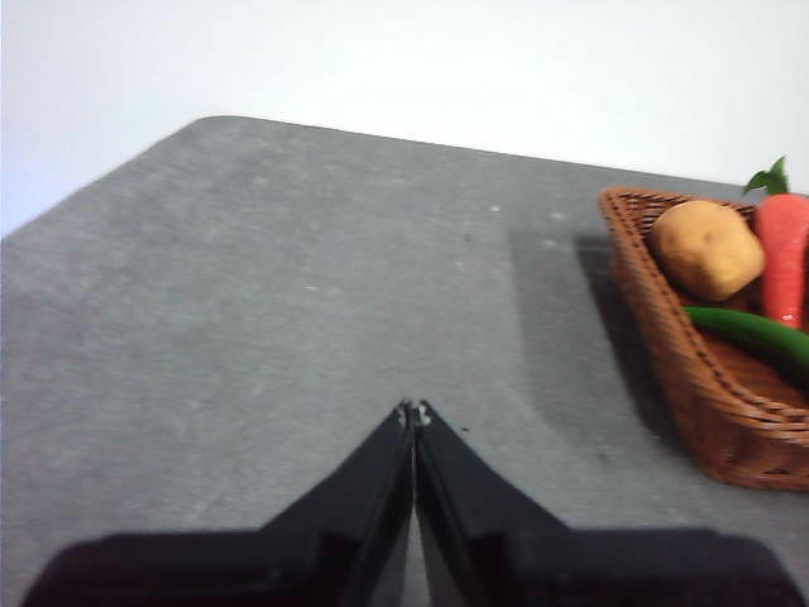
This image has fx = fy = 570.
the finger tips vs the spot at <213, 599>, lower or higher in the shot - Higher
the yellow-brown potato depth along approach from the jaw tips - 28 cm
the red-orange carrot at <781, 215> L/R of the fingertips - Right
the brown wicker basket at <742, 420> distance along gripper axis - 10 cm
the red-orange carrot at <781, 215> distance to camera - 44 cm
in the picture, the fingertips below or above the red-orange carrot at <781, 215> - Below
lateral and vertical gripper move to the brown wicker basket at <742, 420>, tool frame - Right by 14 cm and down by 6 cm
